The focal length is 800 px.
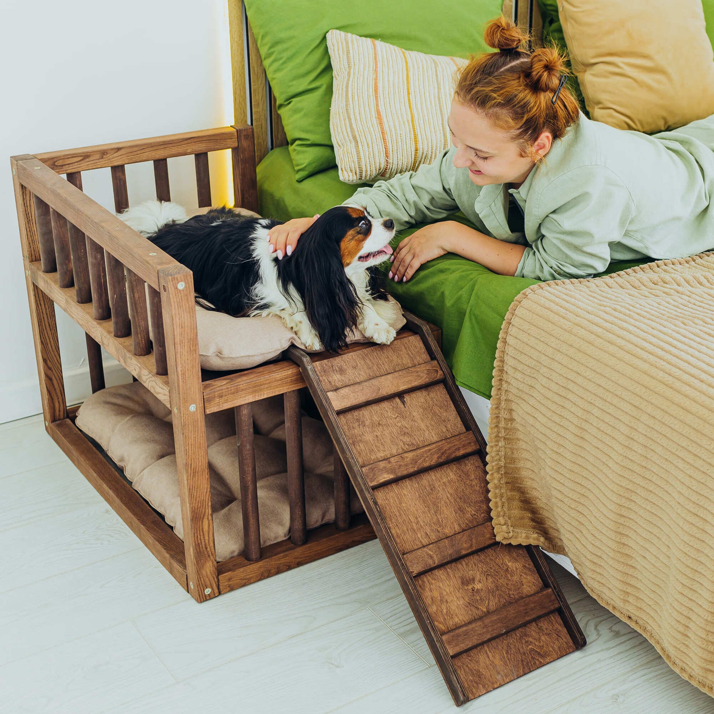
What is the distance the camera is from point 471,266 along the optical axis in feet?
4.71

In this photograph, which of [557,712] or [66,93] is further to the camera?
[66,93]

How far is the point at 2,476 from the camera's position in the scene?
67.3 inches

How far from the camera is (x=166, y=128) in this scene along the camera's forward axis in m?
1.89

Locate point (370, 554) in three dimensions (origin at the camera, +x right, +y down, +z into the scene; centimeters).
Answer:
(2, 37, 151)

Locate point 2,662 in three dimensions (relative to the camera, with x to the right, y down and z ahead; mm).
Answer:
(-557, 480, 1251)

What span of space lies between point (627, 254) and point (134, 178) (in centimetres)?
114

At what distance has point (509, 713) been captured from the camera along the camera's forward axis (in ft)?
3.84

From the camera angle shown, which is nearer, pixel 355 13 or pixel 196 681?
pixel 196 681

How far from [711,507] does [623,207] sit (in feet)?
1.85

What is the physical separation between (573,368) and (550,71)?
0.48m

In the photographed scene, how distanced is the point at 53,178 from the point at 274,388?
60cm

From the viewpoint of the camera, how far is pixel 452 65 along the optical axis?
69.7 inches

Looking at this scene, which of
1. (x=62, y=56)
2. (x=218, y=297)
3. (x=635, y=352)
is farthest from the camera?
(x=62, y=56)

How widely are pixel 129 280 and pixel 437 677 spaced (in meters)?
0.79

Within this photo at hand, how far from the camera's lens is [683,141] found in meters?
1.56

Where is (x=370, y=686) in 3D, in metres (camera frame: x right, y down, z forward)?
(0.02, 0.50, 1.21)

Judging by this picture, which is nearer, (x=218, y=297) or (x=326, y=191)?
(x=218, y=297)

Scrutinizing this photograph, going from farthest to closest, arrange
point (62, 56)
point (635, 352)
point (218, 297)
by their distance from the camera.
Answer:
point (62, 56) → point (218, 297) → point (635, 352)

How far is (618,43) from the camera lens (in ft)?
5.99

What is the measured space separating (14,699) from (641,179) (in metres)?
1.30

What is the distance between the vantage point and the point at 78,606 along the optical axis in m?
1.37

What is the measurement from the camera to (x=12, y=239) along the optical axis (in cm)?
179
